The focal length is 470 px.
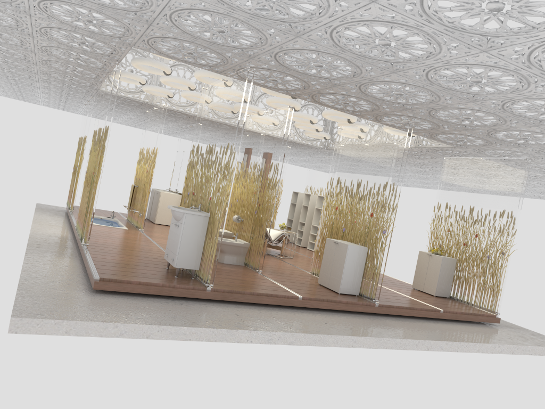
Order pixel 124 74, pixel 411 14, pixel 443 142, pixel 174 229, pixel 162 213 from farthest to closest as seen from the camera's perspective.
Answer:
pixel 162 213, pixel 124 74, pixel 443 142, pixel 174 229, pixel 411 14

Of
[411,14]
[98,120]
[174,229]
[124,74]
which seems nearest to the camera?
[411,14]

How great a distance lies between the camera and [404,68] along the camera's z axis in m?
5.02

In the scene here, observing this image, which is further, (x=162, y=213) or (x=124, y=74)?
(x=162, y=213)

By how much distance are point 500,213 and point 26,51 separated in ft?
27.6

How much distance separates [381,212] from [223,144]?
2539 millimetres

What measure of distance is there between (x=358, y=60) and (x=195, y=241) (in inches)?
111

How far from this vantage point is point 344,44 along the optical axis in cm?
468

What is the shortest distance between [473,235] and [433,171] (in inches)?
217

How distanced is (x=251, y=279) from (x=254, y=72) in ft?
9.22

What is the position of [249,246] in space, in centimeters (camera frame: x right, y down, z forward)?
(-37, 67, 762)

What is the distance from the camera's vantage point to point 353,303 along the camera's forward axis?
21.1 ft

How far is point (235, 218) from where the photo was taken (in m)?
8.04

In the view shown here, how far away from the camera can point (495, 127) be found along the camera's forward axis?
22.4 feet

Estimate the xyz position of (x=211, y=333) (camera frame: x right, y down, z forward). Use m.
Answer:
(-0.59, 1.24, 4.53)

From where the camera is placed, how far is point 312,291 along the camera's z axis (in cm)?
658

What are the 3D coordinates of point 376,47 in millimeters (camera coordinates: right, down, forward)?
(1010, -1527, 4582)

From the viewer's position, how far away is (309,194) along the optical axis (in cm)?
1320

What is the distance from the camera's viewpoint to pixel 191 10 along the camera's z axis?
4.54 meters

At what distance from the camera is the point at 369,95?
639 cm

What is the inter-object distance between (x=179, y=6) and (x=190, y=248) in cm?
273

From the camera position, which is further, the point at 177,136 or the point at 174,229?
the point at 177,136

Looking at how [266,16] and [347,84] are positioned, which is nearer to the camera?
[266,16]
